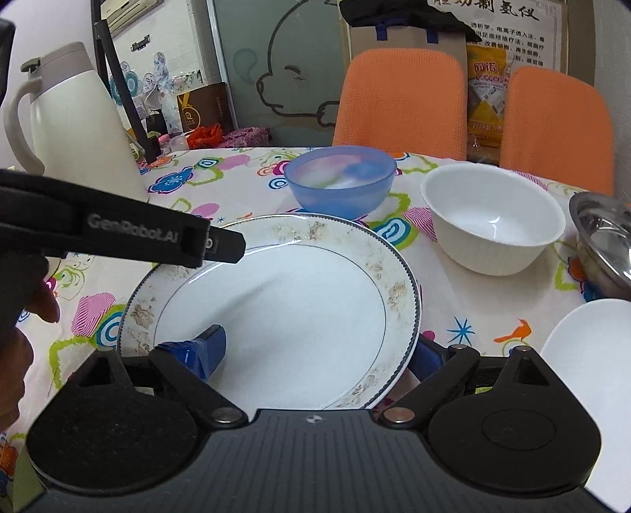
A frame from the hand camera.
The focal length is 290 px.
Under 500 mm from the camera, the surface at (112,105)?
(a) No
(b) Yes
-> (b) Yes
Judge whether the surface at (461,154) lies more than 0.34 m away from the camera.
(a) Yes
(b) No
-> (a) Yes
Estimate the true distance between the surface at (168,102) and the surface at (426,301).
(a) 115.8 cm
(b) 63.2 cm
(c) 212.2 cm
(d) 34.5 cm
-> (c) 212.2 cm
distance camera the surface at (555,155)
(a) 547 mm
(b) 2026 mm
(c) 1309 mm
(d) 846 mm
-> (a) 547 mm
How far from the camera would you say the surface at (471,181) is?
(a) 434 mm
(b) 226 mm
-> (b) 226 mm
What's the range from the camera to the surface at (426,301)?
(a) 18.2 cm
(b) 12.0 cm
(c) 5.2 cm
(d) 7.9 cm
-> (a) 18.2 cm
